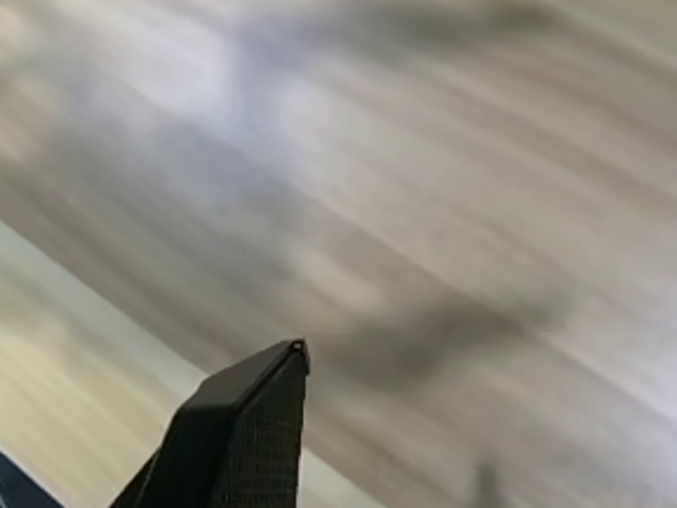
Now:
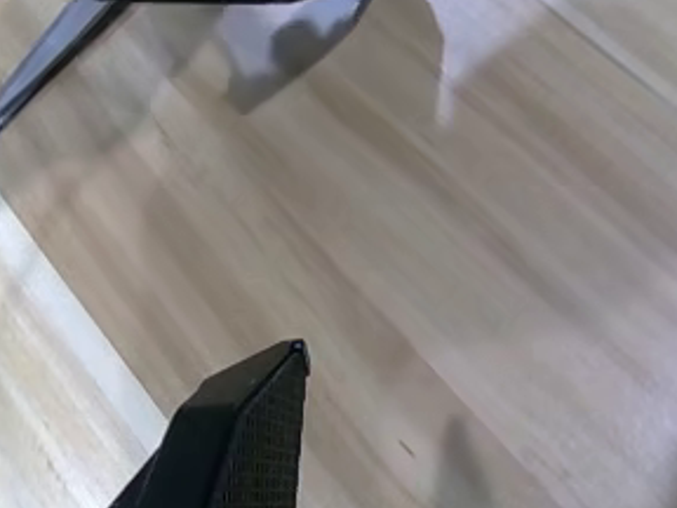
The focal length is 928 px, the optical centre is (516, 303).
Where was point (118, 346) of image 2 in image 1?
[4, 212]
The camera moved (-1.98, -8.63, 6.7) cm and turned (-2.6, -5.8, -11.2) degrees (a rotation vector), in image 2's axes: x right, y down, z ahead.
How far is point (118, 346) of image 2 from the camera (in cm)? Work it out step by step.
Match in image 1: (4, 212)
Lens distortion: small
Without the rotation = (4, 212) rotated by (2.6, 5.8, 11.2) degrees = (146, 90)
Shift in y = 90 − 346 = -256 px
Pixels from centre = 90 − 303 = -213 px
Depth = (focal length × move down − pixels from centre × move ahead) ÷ shift = (928 × (-8.63) − (-213) × 6.7) ÷ (-256) = (-8008.64 − (-1427.1)) ÷ (-256) = -6581.54 ÷ (-256) = 25.7 cm
